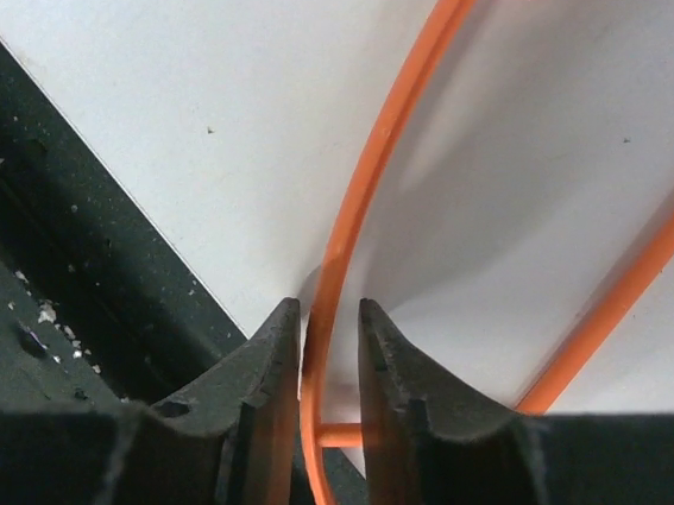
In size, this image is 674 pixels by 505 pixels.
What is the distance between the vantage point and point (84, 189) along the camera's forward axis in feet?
0.518

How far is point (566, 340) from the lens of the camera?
0.504ft

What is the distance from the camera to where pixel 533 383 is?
156 mm

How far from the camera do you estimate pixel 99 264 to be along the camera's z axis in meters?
0.161

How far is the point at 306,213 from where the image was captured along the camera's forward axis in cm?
15.1

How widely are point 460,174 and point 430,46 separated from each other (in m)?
0.037

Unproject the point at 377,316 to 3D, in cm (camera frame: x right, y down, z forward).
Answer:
(1.0, 1.6, 12.5)

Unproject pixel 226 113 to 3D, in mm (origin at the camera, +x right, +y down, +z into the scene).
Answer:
(-32, -40, 148)

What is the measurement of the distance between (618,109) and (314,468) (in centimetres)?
13.4

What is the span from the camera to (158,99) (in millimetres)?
148

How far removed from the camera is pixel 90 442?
3.2cm

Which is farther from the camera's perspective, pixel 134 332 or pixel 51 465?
pixel 134 332

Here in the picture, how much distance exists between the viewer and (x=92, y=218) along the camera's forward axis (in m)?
0.160

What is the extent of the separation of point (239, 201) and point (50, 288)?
6.5cm

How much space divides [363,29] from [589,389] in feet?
0.413

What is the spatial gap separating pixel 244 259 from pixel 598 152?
0.351 feet

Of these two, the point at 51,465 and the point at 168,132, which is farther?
the point at 168,132

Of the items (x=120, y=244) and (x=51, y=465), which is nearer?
(x=51, y=465)

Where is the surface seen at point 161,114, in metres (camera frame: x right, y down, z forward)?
(-0.052, -0.040, 0.149)

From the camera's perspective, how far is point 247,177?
151 mm

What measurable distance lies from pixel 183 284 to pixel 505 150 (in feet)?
0.345
